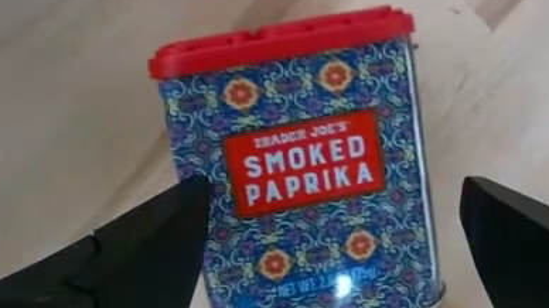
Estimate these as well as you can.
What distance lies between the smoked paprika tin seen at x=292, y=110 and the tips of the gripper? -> ~2.3 centimeters.
